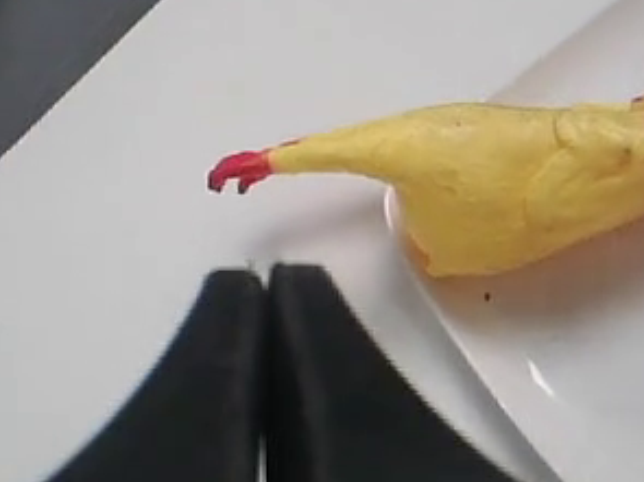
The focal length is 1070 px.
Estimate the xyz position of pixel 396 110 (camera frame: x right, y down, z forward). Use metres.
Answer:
(0.041, -0.073, 0.595)

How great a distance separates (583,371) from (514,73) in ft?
0.55

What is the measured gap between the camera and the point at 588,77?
1.801ft

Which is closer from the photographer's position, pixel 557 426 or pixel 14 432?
pixel 557 426

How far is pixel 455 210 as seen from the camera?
470 millimetres

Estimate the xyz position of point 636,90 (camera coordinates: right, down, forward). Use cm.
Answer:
(15.4, -7.4, 53.3)

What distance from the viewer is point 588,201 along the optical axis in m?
0.46

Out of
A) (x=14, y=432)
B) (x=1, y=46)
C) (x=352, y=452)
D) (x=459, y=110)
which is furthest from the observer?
(x=1, y=46)

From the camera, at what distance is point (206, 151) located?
0.65 m

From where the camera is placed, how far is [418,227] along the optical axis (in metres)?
0.49

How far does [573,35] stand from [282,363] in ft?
1.63

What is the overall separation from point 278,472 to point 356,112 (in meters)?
0.51

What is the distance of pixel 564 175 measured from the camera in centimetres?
45.8

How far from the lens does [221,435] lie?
8.2 cm

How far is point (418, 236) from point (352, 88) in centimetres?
14.8

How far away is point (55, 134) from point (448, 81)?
0.29 m

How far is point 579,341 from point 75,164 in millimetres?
359

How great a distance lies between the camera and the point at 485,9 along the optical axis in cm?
59.5

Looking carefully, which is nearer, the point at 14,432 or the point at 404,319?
the point at 404,319

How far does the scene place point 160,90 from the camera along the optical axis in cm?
69.2

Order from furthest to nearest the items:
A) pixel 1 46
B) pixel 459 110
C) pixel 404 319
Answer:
1. pixel 1 46
2. pixel 404 319
3. pixel 459 110

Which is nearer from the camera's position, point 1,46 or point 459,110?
point 459,110

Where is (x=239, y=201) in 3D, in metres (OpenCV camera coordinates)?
(-0.048, -0.023, 0.622)
